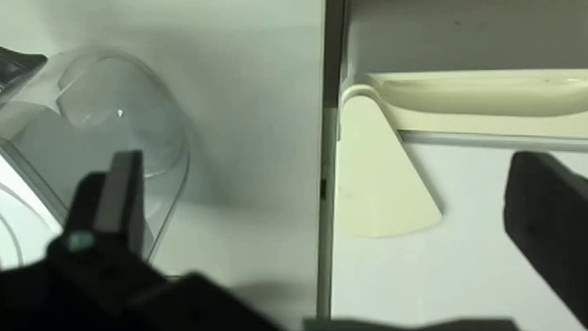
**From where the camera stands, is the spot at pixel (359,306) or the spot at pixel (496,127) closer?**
the spot at pixel (496,127)

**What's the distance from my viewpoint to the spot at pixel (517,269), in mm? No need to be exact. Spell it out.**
five hundred thirty-one millimetres

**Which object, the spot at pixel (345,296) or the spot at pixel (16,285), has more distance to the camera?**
the spot at pixel (345,296)

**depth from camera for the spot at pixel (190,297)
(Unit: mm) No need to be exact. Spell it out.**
ninety-four millimetres

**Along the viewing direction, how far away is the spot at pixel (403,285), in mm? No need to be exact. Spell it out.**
five hundred fifty-five millimetres

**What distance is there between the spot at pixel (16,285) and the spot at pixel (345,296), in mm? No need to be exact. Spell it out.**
four hundred seventy-eight millimetres

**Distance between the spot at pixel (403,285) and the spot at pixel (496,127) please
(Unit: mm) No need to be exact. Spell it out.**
one hundred fifty-one millimetres

